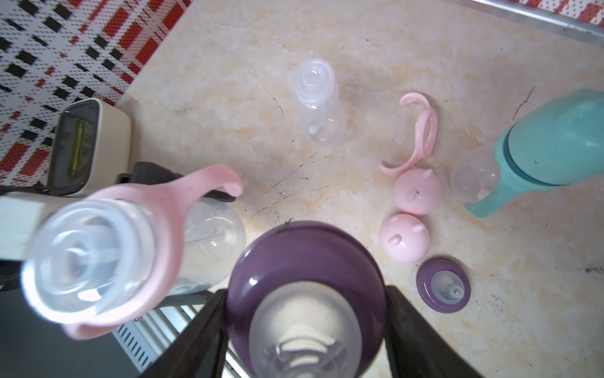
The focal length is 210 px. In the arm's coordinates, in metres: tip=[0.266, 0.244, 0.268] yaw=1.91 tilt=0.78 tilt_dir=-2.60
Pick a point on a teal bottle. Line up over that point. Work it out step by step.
Teal bottle: pixel (552, 140)
Going straight down, the gripper lands at: (305, 306)
Offset right in the picture ≈ 0.192 m
Offset up in the picture ≈ 0.107 m
Picture right, in the arm's axes = (cos(yaw), sin(yaw)) = (cos(1.91), sin(1.91)) = (-0.333, 0.943)
Picture up, in the arm's axes = (-sin(yaw), cos(yaw)) = (-0.943, -0.333)
Move = offset right * picture right + offset up * picture up = 0.192 * (-0.333, 0.943) + 0.107 * (-0.943, -0.333) = (-0.165, 0.145) m
Target = tip + move = (0.266, 0.244) + (-0.165, 0.145) = (0.101, 0.389) m
Distance to move = sqrt((-0.165)^2 + 0.145^2) = 0.220 m
Lined up to begin with (within 0.02 m)? 0.220 >= 0.02, so no
